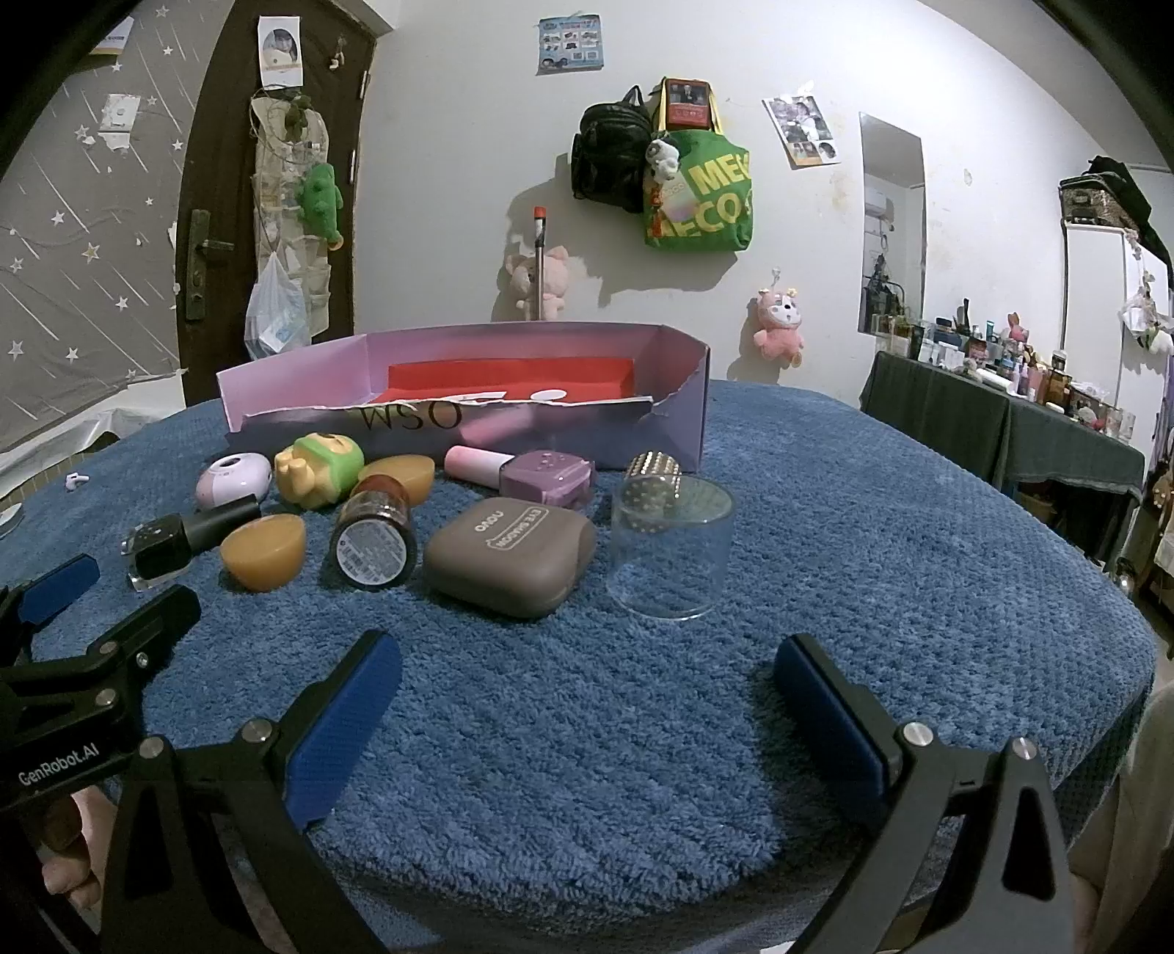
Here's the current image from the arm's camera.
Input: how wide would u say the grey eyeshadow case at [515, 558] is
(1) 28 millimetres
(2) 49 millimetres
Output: (2) 49 millimetres
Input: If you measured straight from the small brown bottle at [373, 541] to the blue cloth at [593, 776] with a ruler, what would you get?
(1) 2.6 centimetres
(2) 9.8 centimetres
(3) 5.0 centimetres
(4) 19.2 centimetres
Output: (2) 9.8 centimetres
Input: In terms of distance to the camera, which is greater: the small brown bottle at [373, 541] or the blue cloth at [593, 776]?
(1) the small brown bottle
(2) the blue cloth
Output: (1) the small brown bottle
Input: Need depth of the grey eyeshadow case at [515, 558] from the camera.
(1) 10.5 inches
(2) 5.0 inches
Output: (2) 5.0 inches
